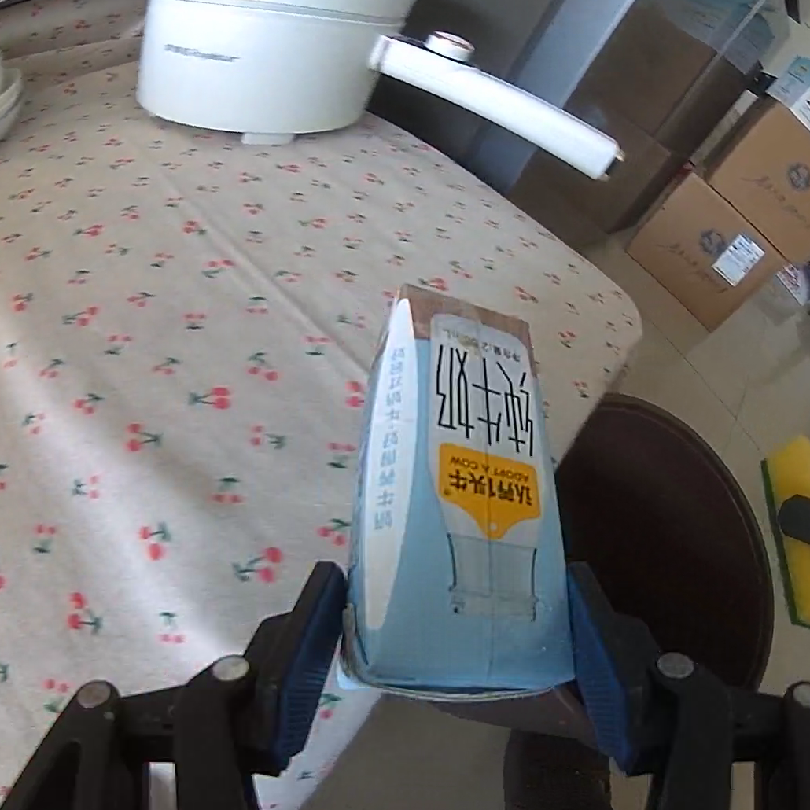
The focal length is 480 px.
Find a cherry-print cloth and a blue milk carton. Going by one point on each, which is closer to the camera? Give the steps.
Cherry-print cloth: at (106, 354), depth ≈ 17.2 cm
Blue milk carton: at (455, 609), depth ≈ 9.8 cm
Comparison: 9.8 < 17.2
Closer: blue milk carton
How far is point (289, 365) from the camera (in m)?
0.208
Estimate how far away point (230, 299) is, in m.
0.214
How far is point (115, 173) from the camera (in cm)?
22.8
